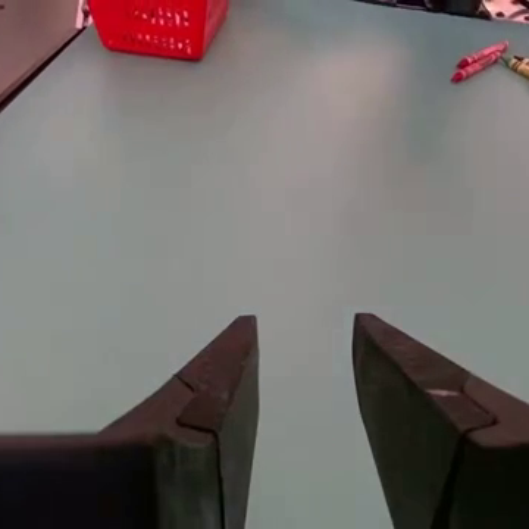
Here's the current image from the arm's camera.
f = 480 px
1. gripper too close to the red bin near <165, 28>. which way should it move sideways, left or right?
Right.
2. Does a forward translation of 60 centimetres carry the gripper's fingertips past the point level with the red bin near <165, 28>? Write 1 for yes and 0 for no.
1
